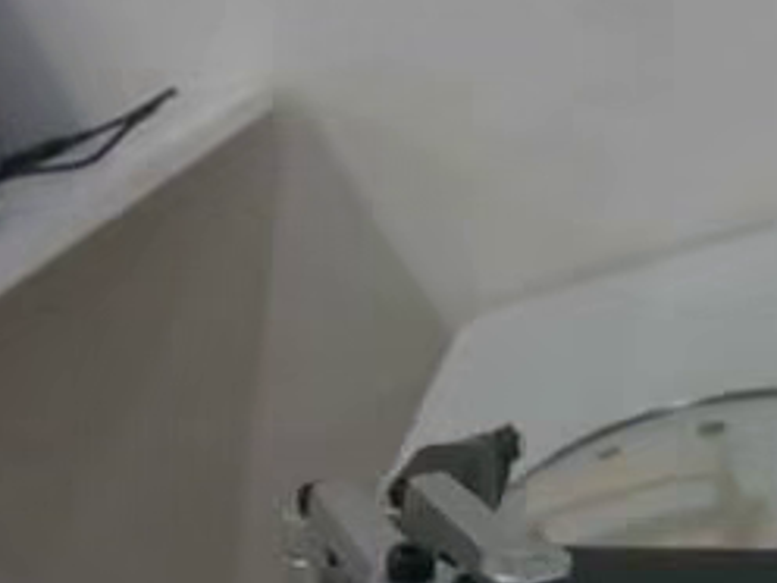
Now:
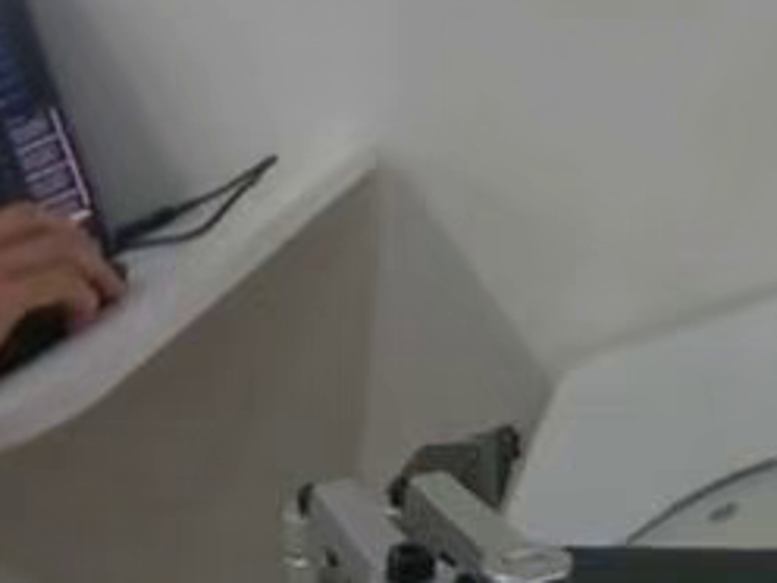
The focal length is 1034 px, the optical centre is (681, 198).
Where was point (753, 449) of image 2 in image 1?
[640, 400]
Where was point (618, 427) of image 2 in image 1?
[511, 377]
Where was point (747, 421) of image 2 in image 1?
[637, 373]
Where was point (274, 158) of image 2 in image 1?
[172, 90]
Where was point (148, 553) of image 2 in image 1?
[27, 494]
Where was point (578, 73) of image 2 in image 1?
[487, 22]
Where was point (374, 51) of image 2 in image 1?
out of view
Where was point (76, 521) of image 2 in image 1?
out of view
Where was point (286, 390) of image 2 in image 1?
[177, 331]
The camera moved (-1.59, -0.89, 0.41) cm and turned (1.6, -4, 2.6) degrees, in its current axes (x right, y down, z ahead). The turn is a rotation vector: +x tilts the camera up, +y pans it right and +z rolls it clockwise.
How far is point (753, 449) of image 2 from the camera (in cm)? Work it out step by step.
In image 1: (640, 400)
Lens distortion: small
Corrected for the turn = (640, 400) rotated by (-1.6, 4, -2.6) degrees = (722, 430)
Disparity in x = 722 − 753 = -31 px
Pixels from centre = 722 − 681 = 41 px
Depth = (focal length × move right − pixels from centre × move ahead) / disparity = (1034 × (-1.59) − 41 × 0.41) / (-31) = (-1644.06 − 16.81) / (-31) = -1660.87 / (-31) = 53.6 cm
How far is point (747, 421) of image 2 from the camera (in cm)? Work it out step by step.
In image 1: (637, 373)
Lens distortion: small
Corrected for the turn = (637, 373) rotated by (-1.6, 4, -2.6) degrees = (718, 403)
Disparity in x = 718 − 747 = -29 px
Pixels from centre = 718 − 681 = 37 px
Depth = (focal length × move right − pixels from centre × move ahead) / disparity = (1034 × (-1.59) − 37 × 0.41) / (-29) = (-1644.06 − 15.17) / (-29) = -1659.23 / (-29) = 57.2 cm
